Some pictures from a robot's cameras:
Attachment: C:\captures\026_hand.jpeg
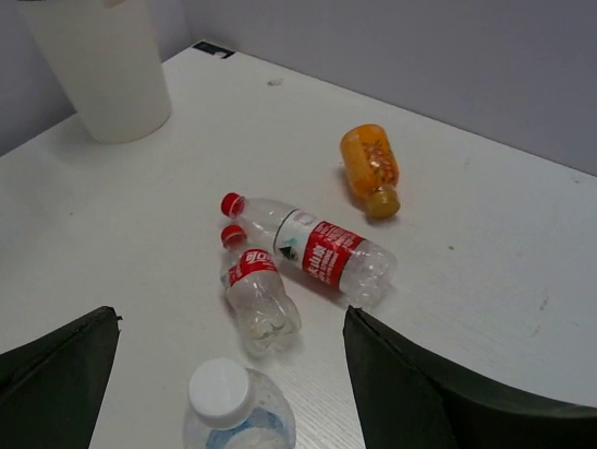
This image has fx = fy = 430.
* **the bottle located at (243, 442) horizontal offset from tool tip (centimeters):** right: 0.3
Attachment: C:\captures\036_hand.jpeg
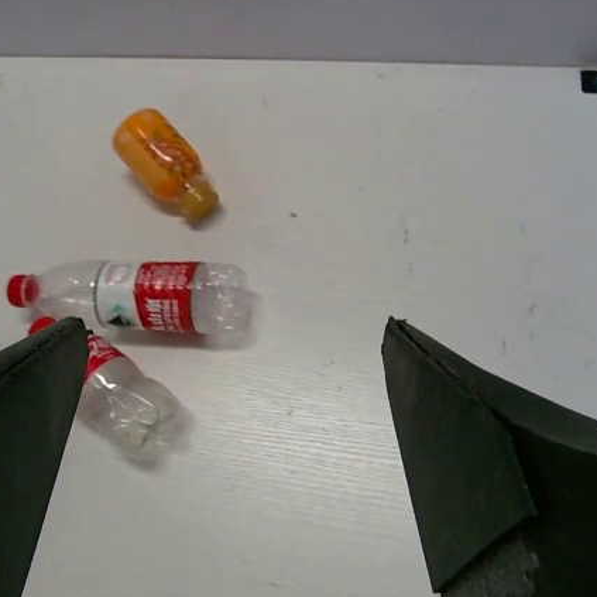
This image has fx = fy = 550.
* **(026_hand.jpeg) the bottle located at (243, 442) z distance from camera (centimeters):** 23.2
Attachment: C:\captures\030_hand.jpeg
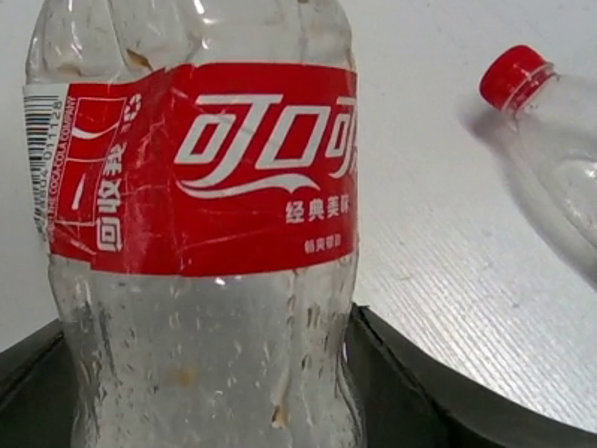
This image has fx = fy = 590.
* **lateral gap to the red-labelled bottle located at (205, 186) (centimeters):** left: 0.1
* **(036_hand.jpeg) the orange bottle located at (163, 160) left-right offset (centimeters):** left: 8.8
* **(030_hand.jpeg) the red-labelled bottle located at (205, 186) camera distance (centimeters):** 9.6
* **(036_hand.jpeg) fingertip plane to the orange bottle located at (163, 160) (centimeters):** 34.3
